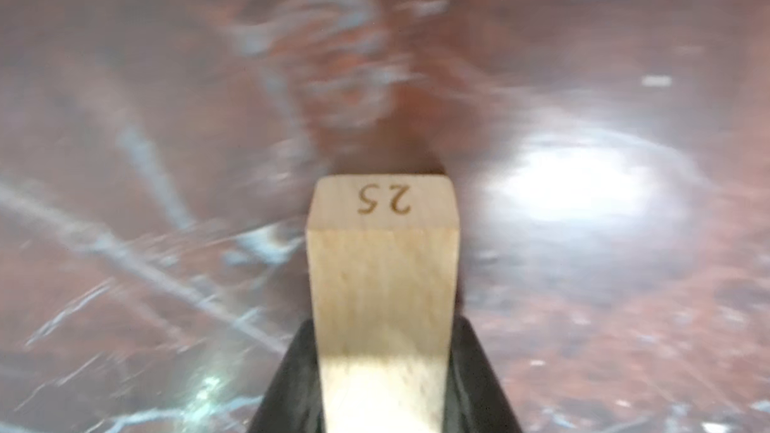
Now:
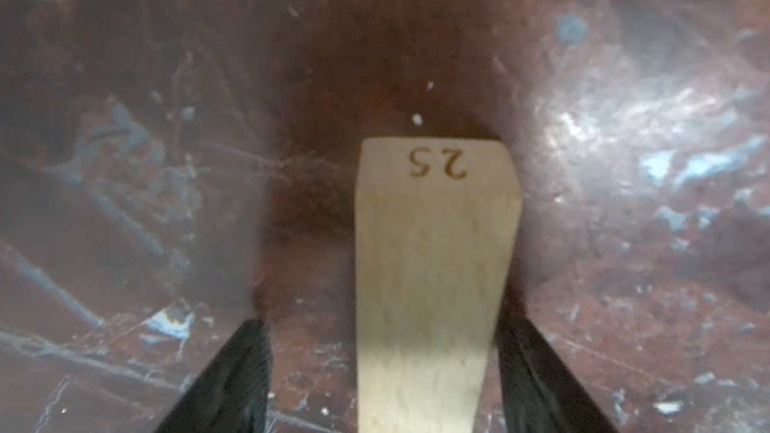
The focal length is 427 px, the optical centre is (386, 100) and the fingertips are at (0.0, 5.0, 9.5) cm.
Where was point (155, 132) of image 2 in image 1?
[384, 18]
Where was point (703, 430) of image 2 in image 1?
out of view
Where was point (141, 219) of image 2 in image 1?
[307, 114]
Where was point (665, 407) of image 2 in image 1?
[713, 428]
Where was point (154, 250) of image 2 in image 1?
[302, 154]
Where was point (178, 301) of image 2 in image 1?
[294, 219]
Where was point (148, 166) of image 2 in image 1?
[350, 55]
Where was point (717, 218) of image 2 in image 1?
out of view
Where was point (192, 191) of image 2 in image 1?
[384, 97]
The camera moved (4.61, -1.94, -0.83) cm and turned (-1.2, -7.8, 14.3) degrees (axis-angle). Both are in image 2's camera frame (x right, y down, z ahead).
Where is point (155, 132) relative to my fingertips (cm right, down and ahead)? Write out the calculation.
Match in image 1: (384, 18)
Lens distortion: small
Without the rotation = (384, 18) rotated by (1.2, 7.8, -14.3) degrees = (420, 4)
Shift in x = 420 - 155 = 265 px
Pixels from centre = 420 - 386 = 34 px
Depth = (focal length * move right - pixels from centre * move ahead) / shift = (427 * 4.61 - 34 * (-0.83)) / 265 = (1968.47 - (-28.22)) / 265 = 1996.69 / 265 = 7.5 cm
Right of the camera = (x - centre x) * depth / focal length = (155 - 386) * 7.5 / 427 = -4.1 cm
Down from the camera = (y - centre y) * depth / focal length = (132 - 100) * 7.5 / 427 = 0.6 cm
Offset = (right, down, depth) - fingertips = (-4.1, 0.6, 7.5) - (0.0, 5.0, 9.5) = (-4.1, -4.4, -2.0) cm
Between the fingers? no
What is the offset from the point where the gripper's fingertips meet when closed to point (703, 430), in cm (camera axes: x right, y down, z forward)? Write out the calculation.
Match in image 1: out of view, so can't triangulate
Depth: about 11.0 cm
Right of the camera: about 8.2 cm
Down from the camera: about 8.0 cm
Offset = (right, down, depth) - fingertips = (8.2, 8.0, 11.0) - (0.0, 5.0, 9.5) = (8.2, 3.0, 1.5) cm
Between the fingers? no
